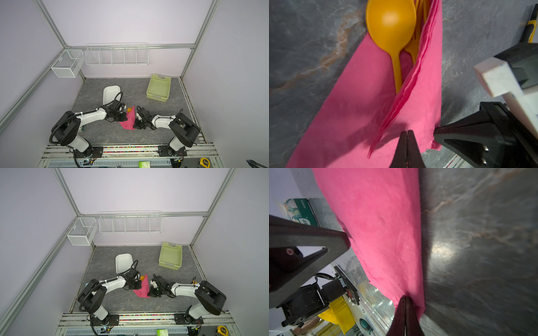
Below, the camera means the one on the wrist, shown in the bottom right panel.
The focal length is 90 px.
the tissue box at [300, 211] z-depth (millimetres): 307
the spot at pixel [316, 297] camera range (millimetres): 273
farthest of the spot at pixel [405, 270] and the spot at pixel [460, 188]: spot at pixel [405, 270]
